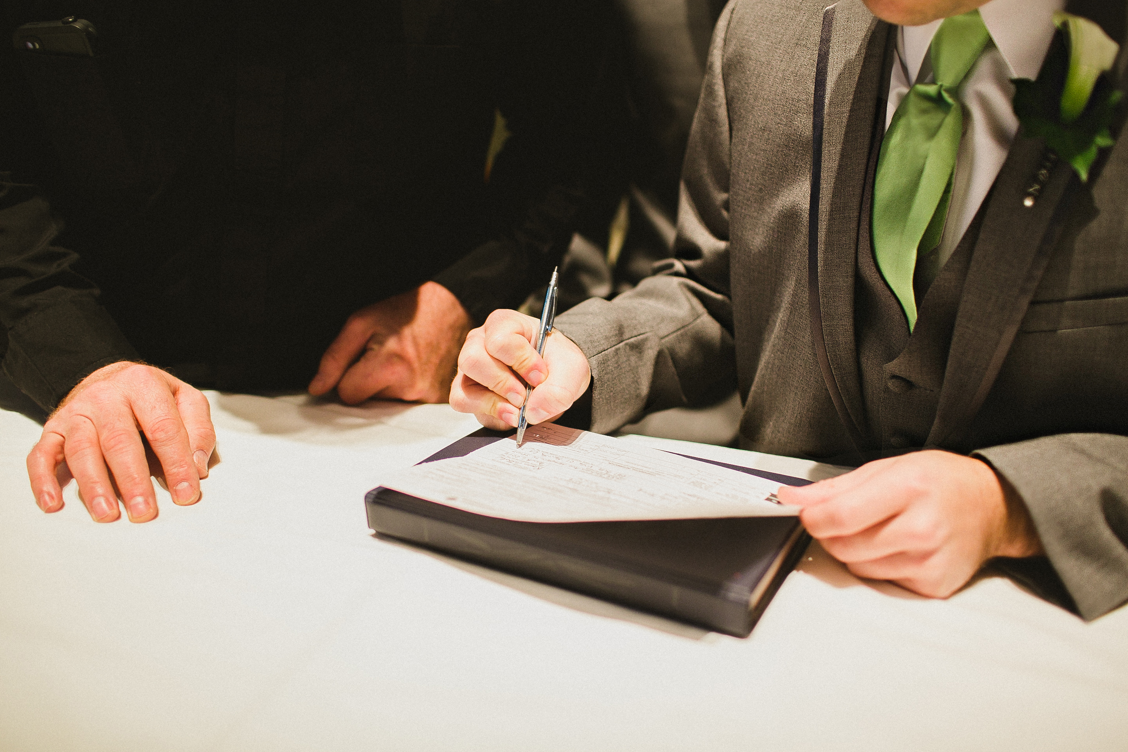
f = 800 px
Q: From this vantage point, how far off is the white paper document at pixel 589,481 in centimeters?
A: Approximately 49.5 cm
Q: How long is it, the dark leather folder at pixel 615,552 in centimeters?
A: Approximately 23.5 cm
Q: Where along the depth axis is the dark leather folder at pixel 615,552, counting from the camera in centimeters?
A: Approximately 44.1 cm
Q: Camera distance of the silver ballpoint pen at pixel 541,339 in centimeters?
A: Approximately 62.8 cm
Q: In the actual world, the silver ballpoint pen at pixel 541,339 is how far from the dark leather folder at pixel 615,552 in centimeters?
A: Approximately 23.0 cm
